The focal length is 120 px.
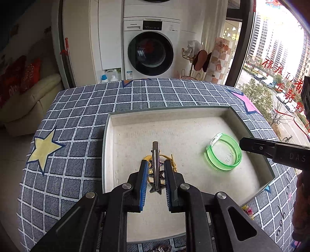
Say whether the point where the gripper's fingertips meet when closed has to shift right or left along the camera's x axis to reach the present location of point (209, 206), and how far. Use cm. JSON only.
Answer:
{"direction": "right", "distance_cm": 3.4}

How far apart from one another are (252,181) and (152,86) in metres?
0.370

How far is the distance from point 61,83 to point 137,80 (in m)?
1.071

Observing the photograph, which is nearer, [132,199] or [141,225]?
[132,199]

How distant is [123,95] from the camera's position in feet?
1.038

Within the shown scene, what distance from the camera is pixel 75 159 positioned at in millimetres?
181

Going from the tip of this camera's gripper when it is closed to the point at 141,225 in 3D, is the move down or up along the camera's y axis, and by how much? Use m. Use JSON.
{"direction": "down", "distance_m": 0.090}

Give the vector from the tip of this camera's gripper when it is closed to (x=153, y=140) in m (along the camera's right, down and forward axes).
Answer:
(-0.005, -0.020, 0.086)

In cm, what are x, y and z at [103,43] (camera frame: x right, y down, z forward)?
(-56.5, -94.3, 91.8)

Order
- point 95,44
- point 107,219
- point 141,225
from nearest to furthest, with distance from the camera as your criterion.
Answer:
1. point 107,219
2. point 141,225
3. point 95,44

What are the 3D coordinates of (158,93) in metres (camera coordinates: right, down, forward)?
(0.005, -0.110, 0.329)

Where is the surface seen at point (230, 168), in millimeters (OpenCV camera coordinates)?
(129, 62, 173)

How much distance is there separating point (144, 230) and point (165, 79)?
41.8cm

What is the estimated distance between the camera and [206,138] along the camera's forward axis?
0.746ft

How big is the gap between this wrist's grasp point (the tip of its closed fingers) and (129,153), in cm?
8.0

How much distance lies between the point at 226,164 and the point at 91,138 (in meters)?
0.265

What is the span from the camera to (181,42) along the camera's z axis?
3.383 ft

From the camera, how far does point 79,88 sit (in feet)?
1.105

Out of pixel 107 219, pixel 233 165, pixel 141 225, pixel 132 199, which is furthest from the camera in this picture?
pixel 233 165

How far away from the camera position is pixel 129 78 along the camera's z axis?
1290 mm

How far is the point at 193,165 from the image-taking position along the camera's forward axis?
187 mm

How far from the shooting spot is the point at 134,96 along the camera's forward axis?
31.4 cm

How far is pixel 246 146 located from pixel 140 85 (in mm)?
331

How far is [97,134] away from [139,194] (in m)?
0.191

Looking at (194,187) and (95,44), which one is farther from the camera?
(95,44)

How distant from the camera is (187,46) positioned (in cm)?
103.8
